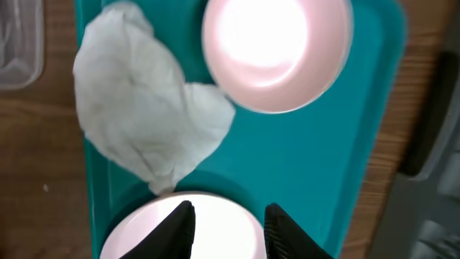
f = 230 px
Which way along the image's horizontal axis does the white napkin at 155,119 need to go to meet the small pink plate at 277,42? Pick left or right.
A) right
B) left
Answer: A)
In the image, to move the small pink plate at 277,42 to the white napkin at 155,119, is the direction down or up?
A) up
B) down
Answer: B)
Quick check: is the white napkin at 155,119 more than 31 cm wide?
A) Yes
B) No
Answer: B)
